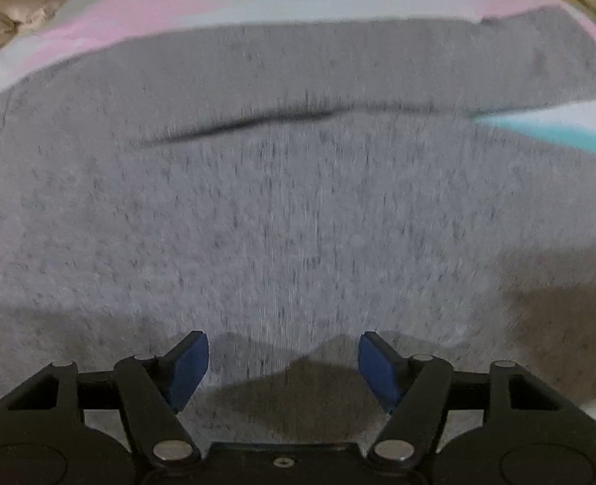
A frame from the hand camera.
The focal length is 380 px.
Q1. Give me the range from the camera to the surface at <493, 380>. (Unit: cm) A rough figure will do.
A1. 8 centimeters.

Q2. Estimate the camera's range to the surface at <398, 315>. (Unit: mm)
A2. 166 millimeters.

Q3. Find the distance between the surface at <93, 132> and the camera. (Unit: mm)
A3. 248 millimeters.

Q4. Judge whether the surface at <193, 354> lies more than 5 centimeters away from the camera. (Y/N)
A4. Y.

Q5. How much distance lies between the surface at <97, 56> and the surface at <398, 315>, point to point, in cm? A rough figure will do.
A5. 36 centimeters.

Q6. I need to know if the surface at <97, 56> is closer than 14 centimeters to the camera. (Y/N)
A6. N.

